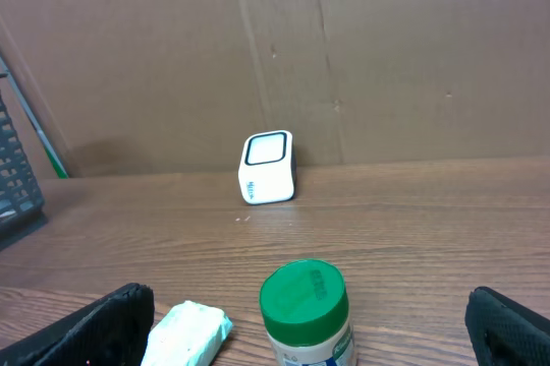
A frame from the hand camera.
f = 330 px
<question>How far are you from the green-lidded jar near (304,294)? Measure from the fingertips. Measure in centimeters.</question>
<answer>15.4</answer>
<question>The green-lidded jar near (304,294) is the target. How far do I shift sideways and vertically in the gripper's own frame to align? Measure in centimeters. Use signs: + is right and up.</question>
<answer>[-0.6, -10.4]</answer>
